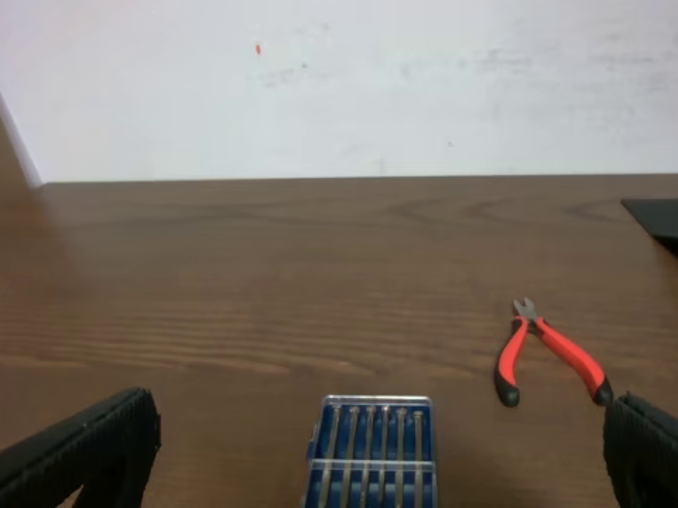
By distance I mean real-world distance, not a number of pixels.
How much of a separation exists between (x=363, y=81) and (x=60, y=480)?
0.55 meters

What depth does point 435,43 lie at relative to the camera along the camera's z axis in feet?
1.71

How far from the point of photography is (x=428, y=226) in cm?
49.5

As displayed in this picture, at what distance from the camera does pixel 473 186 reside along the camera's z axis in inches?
22.32

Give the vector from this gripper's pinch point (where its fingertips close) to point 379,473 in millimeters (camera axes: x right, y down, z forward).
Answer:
(14, 86, 153)

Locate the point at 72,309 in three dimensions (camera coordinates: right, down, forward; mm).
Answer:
(-238, 50, 435)

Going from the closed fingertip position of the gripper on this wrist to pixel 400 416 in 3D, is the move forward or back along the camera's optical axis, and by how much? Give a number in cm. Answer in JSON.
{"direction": "forward", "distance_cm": 18.6}

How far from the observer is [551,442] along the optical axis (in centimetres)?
25.9

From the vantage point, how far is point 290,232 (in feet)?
1.69

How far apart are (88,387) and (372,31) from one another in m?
0.45

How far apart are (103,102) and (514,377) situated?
2.024 feet

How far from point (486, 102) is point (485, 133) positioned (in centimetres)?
3.8

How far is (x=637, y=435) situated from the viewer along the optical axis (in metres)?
0.08

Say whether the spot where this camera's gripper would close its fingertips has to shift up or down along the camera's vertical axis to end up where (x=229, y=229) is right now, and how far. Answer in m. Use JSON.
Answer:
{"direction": "up", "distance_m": 0.062}

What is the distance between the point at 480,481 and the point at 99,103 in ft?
2.13

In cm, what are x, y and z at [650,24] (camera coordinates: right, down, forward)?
(34.0, -25.2, 46.6)

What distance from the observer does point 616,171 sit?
1.821 ft

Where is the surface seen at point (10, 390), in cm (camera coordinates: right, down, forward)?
(-23.7, 9.9, 35.5)

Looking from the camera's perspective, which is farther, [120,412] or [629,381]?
[629,381]

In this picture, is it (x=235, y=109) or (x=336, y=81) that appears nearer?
(x=336, y=81)

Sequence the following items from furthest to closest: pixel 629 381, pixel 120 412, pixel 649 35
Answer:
pixel 649 35
pixel 629 381
pixel 120 412

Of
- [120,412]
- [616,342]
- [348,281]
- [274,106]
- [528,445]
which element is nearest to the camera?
[120,412]

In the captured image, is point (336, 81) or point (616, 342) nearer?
point (616, 342)

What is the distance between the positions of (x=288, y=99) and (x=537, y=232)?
13.56 inches

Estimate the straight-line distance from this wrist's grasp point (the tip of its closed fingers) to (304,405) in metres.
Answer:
0.23

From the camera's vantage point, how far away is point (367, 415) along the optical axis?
284 millimetres

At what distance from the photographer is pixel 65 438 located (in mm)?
74
